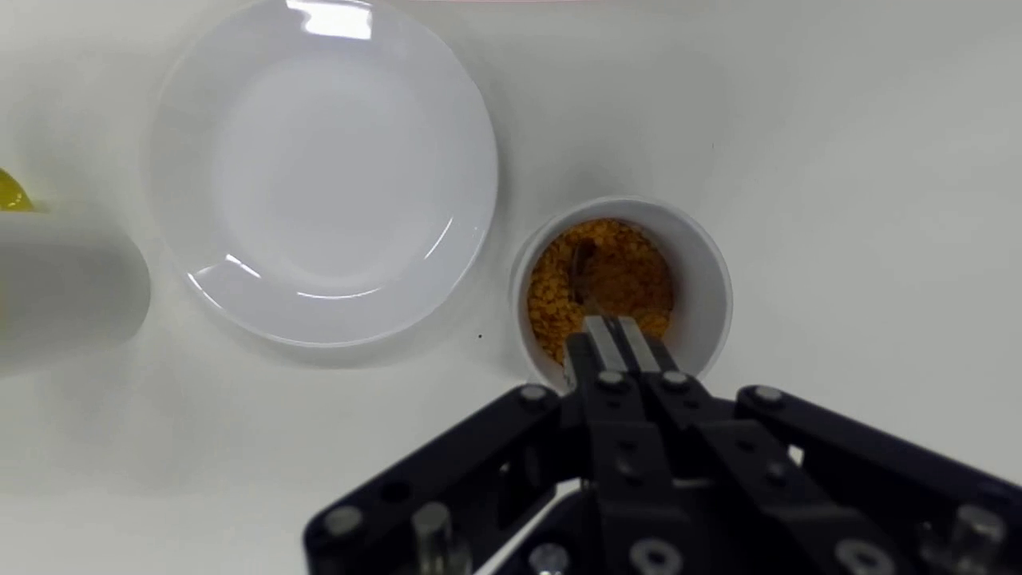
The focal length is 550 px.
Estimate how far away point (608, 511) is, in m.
0.08
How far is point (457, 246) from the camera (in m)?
0.30
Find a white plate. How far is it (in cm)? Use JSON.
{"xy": [324, 148], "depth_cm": 30.7}
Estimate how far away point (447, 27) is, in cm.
30.5
